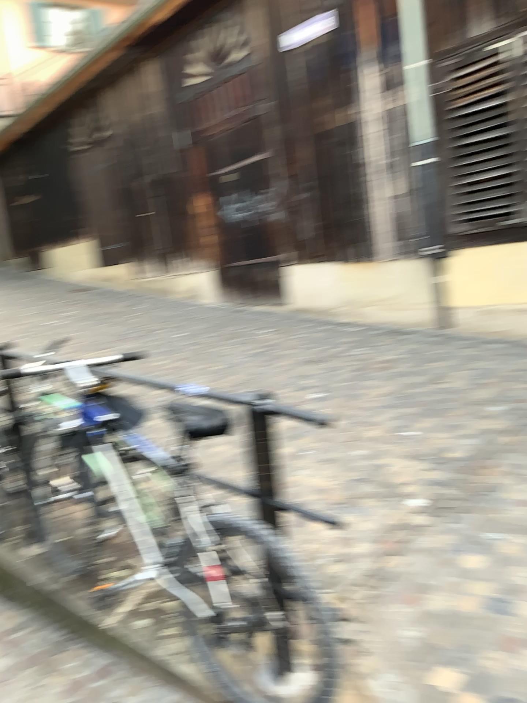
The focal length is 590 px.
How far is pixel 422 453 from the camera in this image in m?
3.54

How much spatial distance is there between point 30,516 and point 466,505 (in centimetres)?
213

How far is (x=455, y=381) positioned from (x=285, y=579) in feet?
10.9

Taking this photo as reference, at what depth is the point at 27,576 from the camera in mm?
2697

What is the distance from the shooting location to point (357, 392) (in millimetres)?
4762

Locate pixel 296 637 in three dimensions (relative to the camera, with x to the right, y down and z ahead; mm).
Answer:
(106, 955, 1948)

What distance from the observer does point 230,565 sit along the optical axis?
6.89ft

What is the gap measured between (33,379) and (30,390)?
2.1 inches

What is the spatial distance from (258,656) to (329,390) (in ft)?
10.1

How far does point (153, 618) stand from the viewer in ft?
7.13

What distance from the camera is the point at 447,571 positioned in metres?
2.44

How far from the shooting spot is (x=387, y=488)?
316 centimetres

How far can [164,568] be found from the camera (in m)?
2.01

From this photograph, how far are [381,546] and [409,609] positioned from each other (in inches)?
17.2

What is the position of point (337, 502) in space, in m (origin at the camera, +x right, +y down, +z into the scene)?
(0.38, 0.80, 3.08)

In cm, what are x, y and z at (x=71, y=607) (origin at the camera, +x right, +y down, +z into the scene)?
(-80, 106, 242)

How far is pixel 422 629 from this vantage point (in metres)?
2.13
